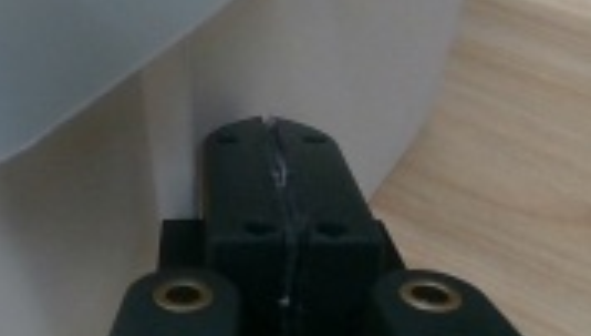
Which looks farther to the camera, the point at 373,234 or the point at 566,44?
the point at 566,44

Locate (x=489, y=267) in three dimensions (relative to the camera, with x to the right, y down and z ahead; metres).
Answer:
(0.048, 0.025, 0.191)

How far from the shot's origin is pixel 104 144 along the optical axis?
0.08 meters

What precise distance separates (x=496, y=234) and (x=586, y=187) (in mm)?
32

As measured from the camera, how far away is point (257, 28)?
10.0 centimetres

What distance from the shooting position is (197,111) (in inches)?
3.76

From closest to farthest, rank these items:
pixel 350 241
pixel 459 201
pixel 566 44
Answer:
1. pixel 350 241
2. pixel 459 201
3. pixel 566 44

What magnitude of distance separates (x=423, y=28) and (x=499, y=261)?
62 millimetres

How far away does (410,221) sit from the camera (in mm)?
200

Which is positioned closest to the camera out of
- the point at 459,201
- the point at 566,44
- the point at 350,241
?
the point at 350,241

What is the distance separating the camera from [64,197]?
8.2 cm

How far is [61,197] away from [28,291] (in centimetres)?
1.3

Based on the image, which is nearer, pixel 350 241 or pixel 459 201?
pixel 350 241

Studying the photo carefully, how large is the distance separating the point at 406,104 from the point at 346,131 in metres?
0.04

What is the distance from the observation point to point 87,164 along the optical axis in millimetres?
83

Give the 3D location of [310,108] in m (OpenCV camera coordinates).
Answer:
(0.002, -0.012, 0.143)

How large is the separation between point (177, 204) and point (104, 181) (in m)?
0.02

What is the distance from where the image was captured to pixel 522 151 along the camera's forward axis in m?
0.22

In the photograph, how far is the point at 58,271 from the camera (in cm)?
8.7

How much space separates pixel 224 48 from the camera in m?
0.09

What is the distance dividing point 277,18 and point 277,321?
46 millimetres

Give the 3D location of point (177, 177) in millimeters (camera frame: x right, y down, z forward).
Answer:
(-16, 1, 98)
